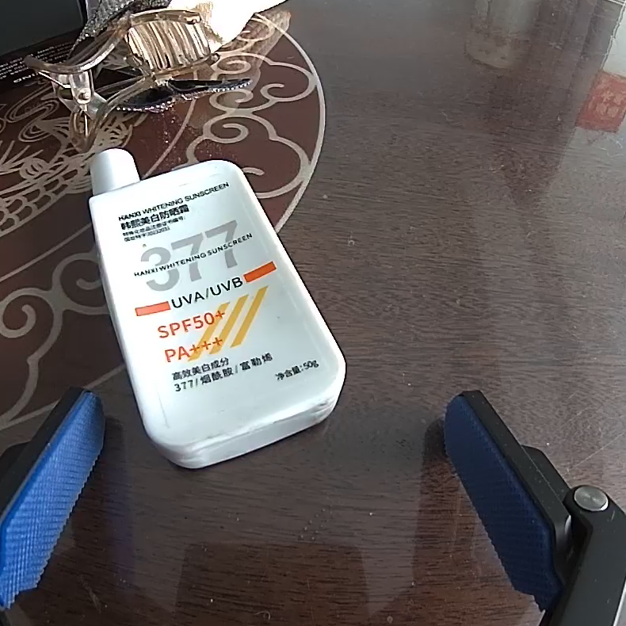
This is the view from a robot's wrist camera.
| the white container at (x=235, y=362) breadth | 4.8 cm |
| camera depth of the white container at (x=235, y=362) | 11.2 cm |
